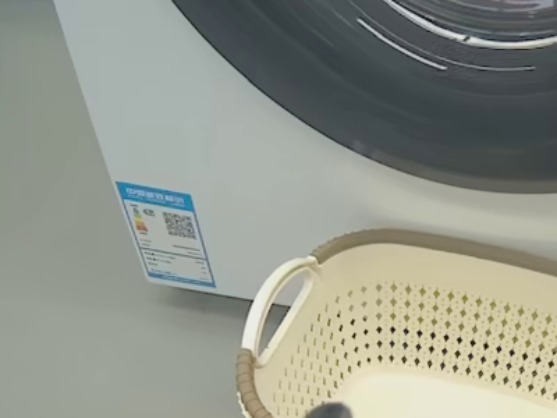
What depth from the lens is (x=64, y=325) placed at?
27.74 inches

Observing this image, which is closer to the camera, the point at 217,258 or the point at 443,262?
the point at 443,262

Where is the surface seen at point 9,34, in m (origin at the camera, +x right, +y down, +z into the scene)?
(-0.379, -0.245, 1.202)

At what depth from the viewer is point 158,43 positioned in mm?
536

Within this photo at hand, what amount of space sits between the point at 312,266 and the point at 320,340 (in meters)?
0.07

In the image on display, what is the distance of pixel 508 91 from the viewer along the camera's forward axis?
424mm

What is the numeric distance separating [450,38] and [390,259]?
18.5 cm

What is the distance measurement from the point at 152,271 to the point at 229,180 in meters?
0.15

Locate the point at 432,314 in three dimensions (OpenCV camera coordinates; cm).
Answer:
(12.7, 8.8, 57.5)

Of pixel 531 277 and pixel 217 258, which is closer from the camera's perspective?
pixel 531 277

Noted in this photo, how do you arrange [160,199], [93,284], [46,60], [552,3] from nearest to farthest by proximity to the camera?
[552,3]
[160,199]
[93,284]
[46,60]

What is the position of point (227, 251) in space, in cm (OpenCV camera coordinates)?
(-4.3, 3.9, 63.6)

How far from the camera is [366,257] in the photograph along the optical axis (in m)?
0.55

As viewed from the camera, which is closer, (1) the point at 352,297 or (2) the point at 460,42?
(2) the point at 460,42

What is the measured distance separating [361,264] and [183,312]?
0.22 m

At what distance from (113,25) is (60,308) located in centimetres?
29.9

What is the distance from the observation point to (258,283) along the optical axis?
0.65 m

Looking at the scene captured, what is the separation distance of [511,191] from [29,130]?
693 millimetres

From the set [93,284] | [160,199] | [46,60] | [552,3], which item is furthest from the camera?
[46,60]

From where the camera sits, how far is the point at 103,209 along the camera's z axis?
84.4 centimetres

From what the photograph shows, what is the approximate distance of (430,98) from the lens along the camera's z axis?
443mm

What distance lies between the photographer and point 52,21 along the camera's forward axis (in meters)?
1.23

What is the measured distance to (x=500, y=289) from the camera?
53.8 centimetres
